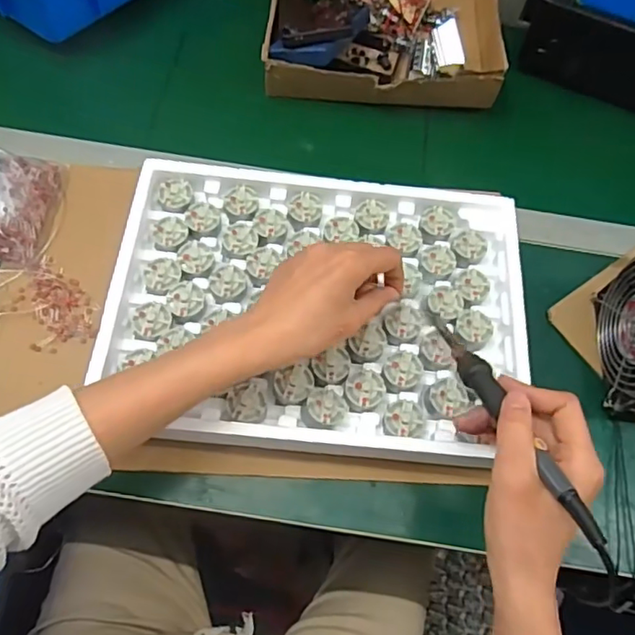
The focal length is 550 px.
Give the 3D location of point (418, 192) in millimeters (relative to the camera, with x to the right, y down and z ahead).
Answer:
(95, -118, 524)

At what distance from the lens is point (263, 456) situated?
0.453 metres

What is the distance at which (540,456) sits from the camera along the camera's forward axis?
341mm

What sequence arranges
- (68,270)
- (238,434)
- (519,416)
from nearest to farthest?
(519,416)
(238,434)
(68,270)

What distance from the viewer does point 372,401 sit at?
17.30 inches

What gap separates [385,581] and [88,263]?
1.742ft

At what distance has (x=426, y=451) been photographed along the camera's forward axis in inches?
16.68

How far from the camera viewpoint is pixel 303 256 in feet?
1.352

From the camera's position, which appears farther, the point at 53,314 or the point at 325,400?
the point at 53,314

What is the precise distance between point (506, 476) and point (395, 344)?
0.161 meters

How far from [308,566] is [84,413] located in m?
0.753

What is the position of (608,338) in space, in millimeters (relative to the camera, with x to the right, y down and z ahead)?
(262, 19, 499)

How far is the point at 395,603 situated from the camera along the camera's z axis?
635 mm

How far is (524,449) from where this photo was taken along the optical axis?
0.341 m

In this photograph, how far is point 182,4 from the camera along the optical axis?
67.7cm

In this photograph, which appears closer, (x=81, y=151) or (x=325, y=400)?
(x=325, y=400)

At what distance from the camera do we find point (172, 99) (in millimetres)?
685

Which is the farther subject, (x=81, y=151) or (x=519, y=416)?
(x=81, y=151)

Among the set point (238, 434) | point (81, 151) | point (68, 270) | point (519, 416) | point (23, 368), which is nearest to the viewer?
point (519, 416)

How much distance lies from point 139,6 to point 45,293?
401 mm

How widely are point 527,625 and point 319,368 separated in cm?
22.2

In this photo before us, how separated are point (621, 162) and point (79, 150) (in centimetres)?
64.5

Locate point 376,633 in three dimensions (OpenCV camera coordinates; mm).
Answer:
(64, 345, 604)
